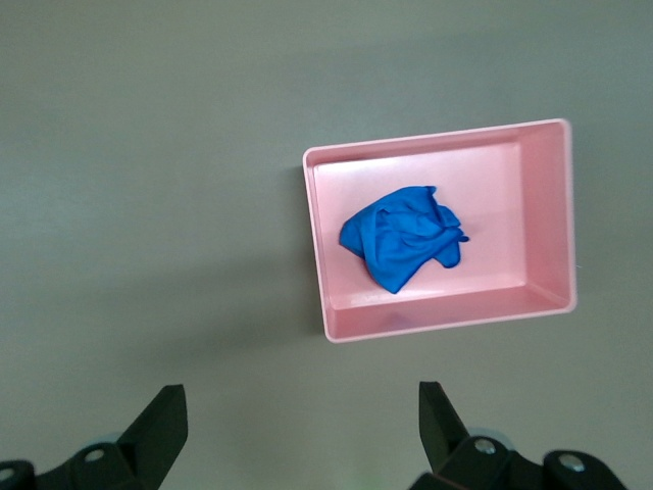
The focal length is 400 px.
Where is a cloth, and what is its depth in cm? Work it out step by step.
Location: (400, 238)
Edge pixels: (365, 263), (452, 211)
Apparent size = √((452 - 365)² + (263 - 211)²) = 101 px
Real size ≈ 14.4 cm
Distance = focal length × real size / apparent size = 400 × 14.4 / 101 = 57.0 cm
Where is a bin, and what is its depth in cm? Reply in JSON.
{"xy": [546, 218], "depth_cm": 53.8}
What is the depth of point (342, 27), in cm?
53.6
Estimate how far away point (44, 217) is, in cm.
56.3
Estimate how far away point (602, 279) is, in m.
0.600
